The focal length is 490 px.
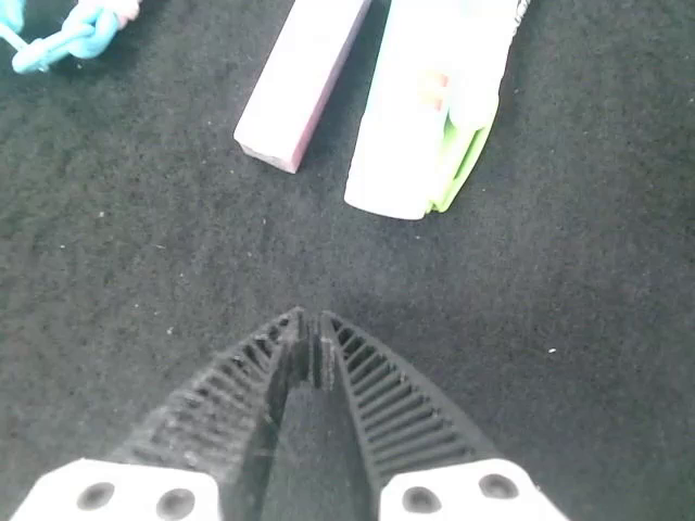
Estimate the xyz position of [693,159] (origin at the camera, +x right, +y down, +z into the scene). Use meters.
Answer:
(0.102, -0.027, 0.142)

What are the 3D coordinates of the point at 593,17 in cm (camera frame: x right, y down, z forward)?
(7.5, -7.0, 14.7)

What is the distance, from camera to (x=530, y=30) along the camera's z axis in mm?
148

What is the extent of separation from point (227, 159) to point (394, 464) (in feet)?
0.332

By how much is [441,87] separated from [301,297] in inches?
2.75

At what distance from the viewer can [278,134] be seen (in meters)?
0.138

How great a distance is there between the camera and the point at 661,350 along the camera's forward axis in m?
0.140

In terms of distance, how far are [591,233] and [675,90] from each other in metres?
0.050

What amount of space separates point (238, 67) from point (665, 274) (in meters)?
0.139

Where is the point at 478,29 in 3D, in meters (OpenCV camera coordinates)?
(0.036, -0.059, 0.131)

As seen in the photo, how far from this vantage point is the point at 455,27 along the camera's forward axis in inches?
5.17

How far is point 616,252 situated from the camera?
143 millimetres

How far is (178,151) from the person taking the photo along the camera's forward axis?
150 mm

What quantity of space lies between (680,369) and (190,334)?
0.461 ft

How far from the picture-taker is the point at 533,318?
0.466 feet

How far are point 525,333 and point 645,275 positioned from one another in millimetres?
38

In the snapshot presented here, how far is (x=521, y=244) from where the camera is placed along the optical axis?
0.472 feet

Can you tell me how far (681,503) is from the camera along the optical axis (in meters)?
0.134
